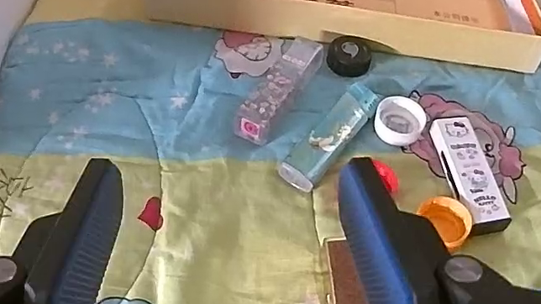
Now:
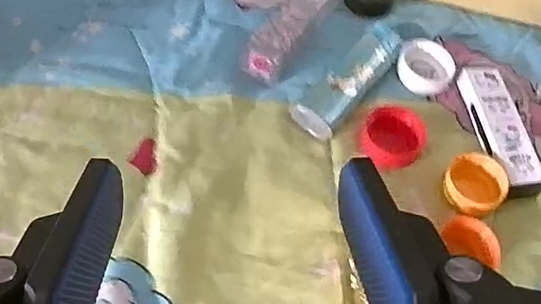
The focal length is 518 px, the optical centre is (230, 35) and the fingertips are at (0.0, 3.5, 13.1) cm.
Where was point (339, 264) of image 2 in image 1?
[319, 299]
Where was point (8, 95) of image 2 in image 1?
[32, 163]
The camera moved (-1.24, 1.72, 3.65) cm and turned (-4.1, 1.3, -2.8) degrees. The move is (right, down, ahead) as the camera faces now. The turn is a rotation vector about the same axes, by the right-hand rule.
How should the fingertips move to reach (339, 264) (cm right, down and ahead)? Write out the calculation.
In image 1: (319, 299)
Lens distortion: large, but it mostly cancels out here
Corrected for the turn = (319, 299) rotated by (4.1, -1.3, 2.8) degrees = (293, 257)
Shift in x = 293 - 339 = -46 px
Pixels from centre = 293 - 230 = 63 px
Depth = (focal length * move right - pixels from centre * move ahead) / shift = (518 * (-1.24) - 63 * 3.65) / (-46) = (-642.32 - 229.95) / (-46) = -872.27 / (-46) = 19.0 cm
Right of the camera: about 4.4 cm
Down from the camera: about 9.2 cm
From the fingertips = (right, down, depth) - fingertips = (4.4, 9.2, 19.0) - (0.0, 3.5, 13.1) = (4.4, 5.7, 5.9) cm
Would closing now pinch that exact spot? no
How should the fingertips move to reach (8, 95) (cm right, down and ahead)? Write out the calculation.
In image 1: (32, 163)
Lens distortion: too large to triangulate
Depth: about 23.1 cm
Right of the camera: about -10.7 cm
Down from the camera: about 2.8 cm
From the fingertips = (right, down, depth) - fingertips = (-10.7, 2.8, 23.1) - (0.0, 3.5, 13.1) = (-10.7, -0.7, 10.0) cm
Would closing now pinch that exact spot? no
